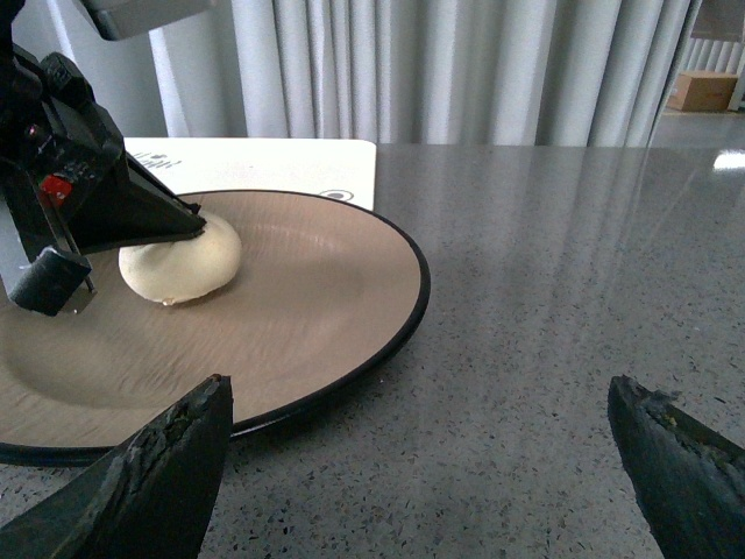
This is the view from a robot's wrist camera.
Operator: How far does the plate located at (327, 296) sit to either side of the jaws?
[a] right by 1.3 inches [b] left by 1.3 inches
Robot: b
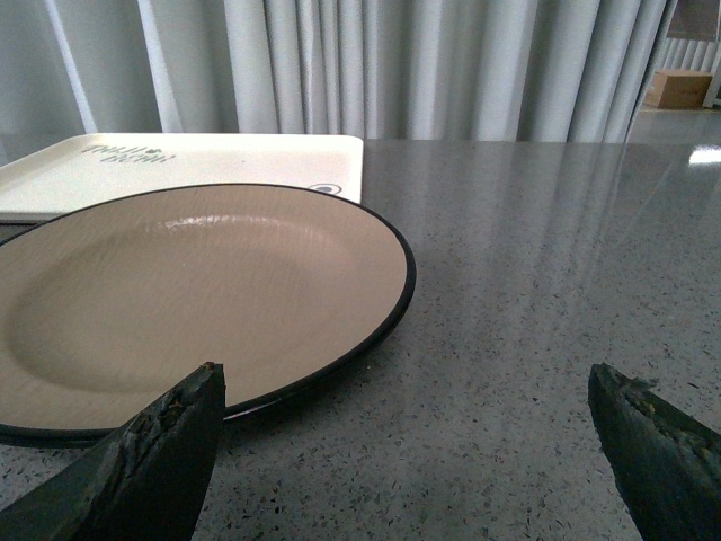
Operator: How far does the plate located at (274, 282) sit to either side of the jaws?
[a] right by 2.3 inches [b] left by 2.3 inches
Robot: b
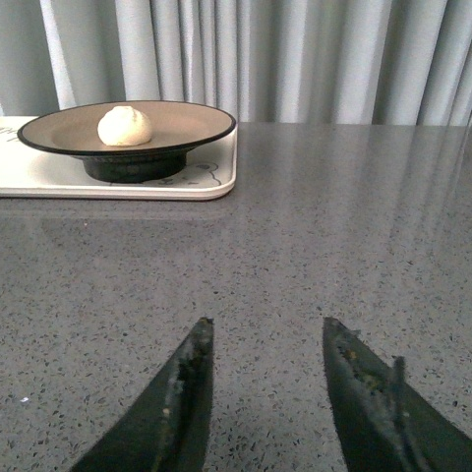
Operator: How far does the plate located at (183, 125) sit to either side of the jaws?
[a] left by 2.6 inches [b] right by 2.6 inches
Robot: a
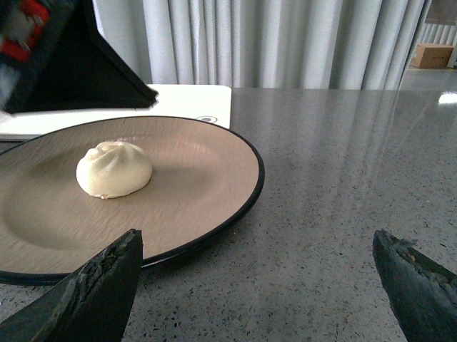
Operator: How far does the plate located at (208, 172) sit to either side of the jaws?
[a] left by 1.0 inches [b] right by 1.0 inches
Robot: a
